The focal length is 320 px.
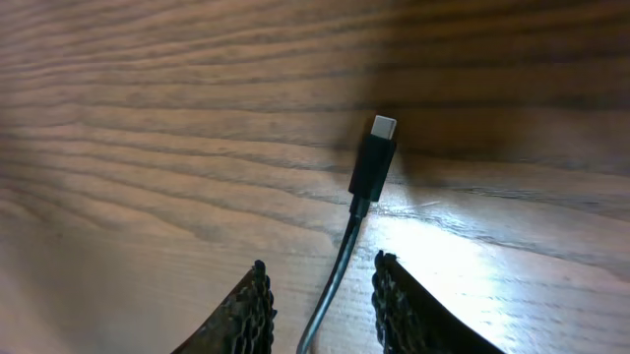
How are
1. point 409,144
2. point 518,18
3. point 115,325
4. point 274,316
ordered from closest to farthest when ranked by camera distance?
point 518,18, point 409,144, point 274,316, point 115,325

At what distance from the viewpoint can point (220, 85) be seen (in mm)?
135

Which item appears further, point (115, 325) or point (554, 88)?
point (115, 325)

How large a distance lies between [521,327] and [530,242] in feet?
0.11

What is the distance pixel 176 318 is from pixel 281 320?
8.4 centimetres

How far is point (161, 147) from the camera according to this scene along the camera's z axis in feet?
0.53

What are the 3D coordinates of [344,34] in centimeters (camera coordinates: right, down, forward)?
(1.1, -4.8, 10.8)

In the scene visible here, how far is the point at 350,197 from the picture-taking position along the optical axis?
0.413 ft

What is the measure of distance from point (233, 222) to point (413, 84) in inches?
4.07

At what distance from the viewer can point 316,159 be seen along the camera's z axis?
0.13m

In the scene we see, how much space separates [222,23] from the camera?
126 mm

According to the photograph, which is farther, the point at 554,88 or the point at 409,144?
the point at 409,144

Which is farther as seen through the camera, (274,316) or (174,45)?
(274,316)

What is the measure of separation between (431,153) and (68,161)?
0.22 meters

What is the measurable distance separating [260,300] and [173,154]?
0.354 feet

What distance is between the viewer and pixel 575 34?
3.30 inches

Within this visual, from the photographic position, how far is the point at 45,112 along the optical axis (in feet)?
0.64

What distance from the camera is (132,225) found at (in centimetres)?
19.3

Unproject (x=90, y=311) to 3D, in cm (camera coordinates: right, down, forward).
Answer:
(-17.9, 11.0, 25.5)

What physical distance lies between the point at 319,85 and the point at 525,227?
0.09 m

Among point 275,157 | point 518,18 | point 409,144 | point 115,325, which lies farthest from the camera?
point 115,325

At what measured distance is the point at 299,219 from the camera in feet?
0.46

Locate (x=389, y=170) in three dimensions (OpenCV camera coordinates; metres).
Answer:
(0.028, -0.002, 0.116)
